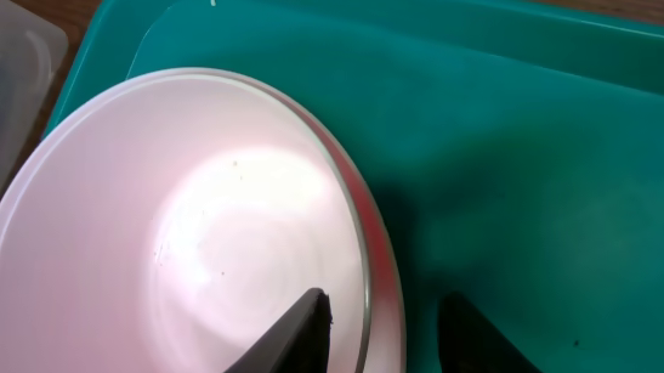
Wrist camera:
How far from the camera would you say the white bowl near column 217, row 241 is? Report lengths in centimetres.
15 cm.

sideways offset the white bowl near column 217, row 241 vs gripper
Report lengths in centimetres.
6 cm left.

